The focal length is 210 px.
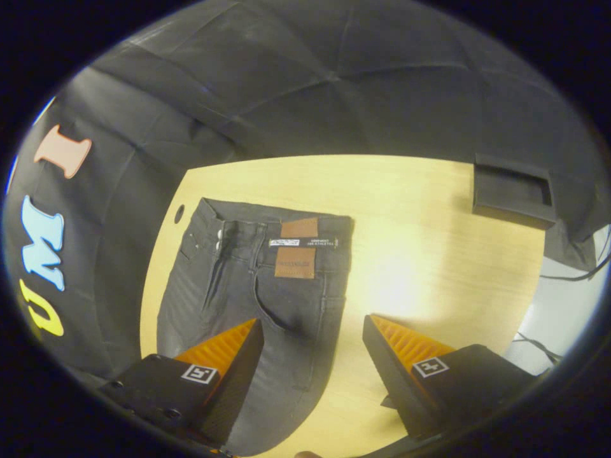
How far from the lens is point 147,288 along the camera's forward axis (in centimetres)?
47.8

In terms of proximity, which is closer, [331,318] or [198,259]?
[331,318]

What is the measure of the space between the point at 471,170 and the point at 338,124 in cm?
41.6

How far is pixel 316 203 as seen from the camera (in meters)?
0.23

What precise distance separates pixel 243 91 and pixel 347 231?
522mm

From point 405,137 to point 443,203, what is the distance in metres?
0.38

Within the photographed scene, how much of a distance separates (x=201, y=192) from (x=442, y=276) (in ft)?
1.55

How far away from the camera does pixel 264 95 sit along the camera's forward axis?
0.42 m

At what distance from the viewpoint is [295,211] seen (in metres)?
0.23

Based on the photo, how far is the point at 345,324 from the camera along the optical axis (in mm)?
164

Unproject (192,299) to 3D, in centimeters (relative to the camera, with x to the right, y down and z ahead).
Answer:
(-17.2, 11.9, 25.8)

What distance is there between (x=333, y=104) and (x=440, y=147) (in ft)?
0.97

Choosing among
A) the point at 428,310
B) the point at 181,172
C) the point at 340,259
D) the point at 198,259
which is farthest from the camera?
the point at 181,172

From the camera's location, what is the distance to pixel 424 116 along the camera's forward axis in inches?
13.07

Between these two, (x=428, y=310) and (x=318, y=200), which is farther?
(x=318, y=200)

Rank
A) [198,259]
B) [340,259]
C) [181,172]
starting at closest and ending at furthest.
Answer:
1. [340,259]
2. [198,259]
3. [181,172]

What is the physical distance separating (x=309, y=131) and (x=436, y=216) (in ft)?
1.66

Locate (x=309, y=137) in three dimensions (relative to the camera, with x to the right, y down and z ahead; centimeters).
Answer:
(1.0, -31.9, 57.0)

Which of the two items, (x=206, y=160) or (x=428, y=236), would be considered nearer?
(x=428, y=236)

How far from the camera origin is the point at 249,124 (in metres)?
0.57

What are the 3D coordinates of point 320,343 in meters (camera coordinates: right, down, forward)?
(0.013, 0.117, 0.157)

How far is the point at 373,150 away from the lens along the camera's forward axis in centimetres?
53.0

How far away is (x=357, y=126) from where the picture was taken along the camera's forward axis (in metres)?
0.46
